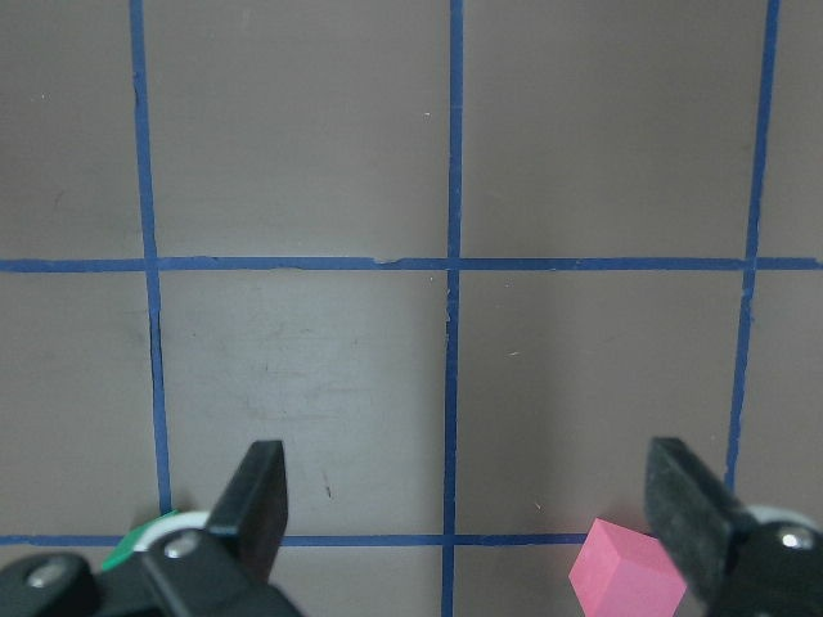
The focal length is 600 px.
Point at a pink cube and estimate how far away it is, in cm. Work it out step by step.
Position in the image: (624, 572)
Edges: (576, 561), (682, 598)
Apparent size = √((682 - 576)² + (598 - 561)²) = 112 px
Physical size ≈ 8.7 cm
Distance from the camera = focal length × physical size / apparent size = 600 × 8.7 / 112 = 46.6 cm
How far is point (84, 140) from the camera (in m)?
0.461
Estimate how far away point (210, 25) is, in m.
0.450
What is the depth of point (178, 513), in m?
0.508
